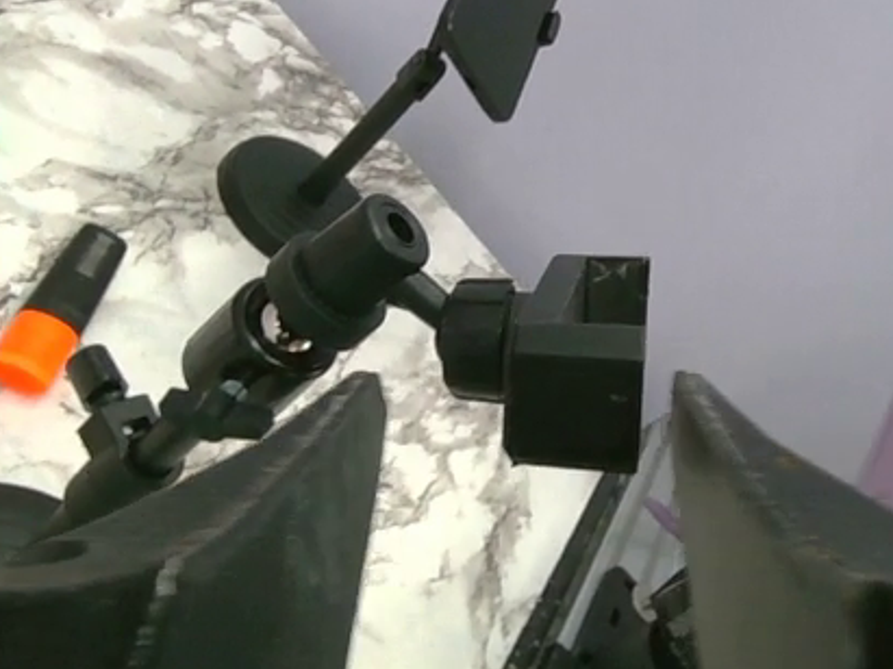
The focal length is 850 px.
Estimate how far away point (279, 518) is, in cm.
9.4
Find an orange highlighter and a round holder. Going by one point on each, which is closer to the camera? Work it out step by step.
Orange highlighter: pixel (33, 348), depth ≈ 36.7 cm
Round holder: pixel (261, 174), depth ≈ 55.1 cm
Depths: 36.7 < 55.1
Answer: orange highlighter
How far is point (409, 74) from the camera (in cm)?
50.9
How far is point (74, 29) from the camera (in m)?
0.527
